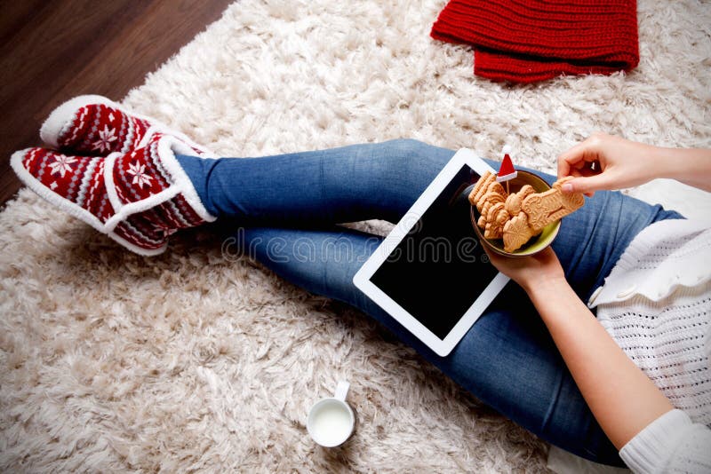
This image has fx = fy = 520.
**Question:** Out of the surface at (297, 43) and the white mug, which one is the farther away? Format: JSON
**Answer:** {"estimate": "surface at (297, 43)"}

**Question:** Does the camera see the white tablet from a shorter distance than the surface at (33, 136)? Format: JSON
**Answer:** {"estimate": true}

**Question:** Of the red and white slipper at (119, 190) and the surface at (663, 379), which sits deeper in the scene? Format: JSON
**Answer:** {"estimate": "red and white slipper at (119, 190)"}

